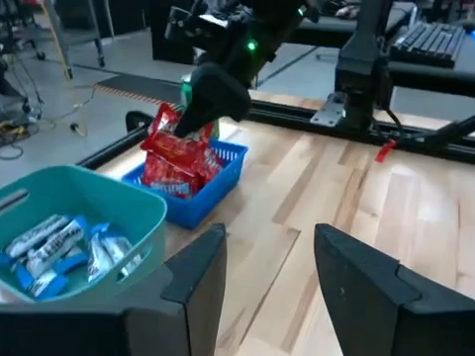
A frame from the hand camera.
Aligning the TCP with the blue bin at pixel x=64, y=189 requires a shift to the left.
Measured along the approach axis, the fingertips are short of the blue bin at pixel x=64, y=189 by 28.3cm.
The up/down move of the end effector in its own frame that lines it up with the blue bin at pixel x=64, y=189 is 9.4cm down.
